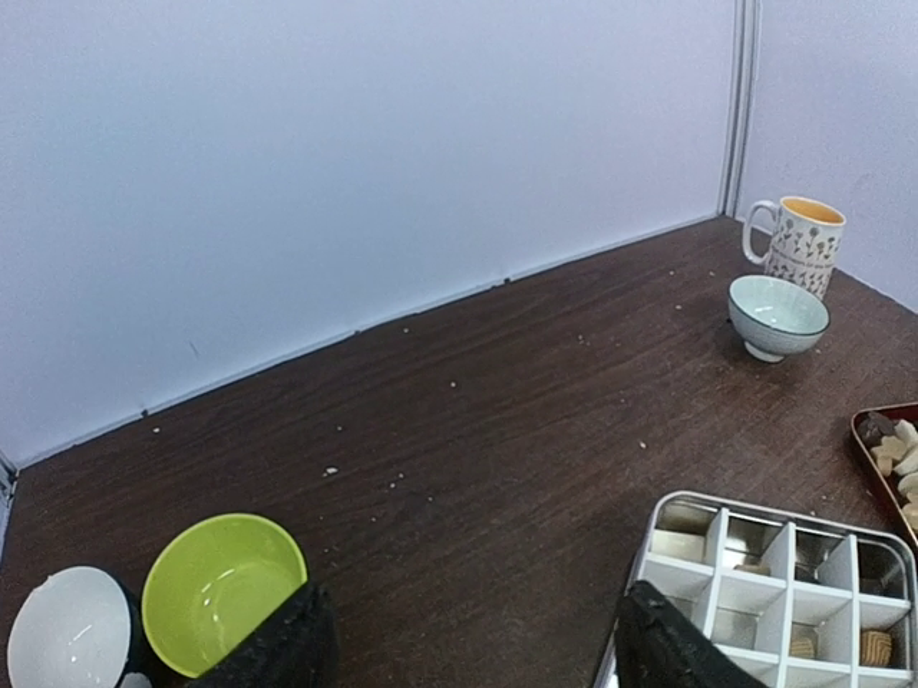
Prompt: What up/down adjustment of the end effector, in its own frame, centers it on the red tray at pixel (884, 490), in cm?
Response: 12.2 down

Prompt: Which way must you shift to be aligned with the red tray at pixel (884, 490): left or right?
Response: right

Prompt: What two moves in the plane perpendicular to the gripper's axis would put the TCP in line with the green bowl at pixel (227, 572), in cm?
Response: 16.9 left, 16.2 down

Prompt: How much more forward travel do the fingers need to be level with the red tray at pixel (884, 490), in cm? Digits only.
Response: 14.8

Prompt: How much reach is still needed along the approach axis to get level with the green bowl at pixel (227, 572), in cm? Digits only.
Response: 12.9

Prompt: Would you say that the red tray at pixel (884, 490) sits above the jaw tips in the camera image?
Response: yes

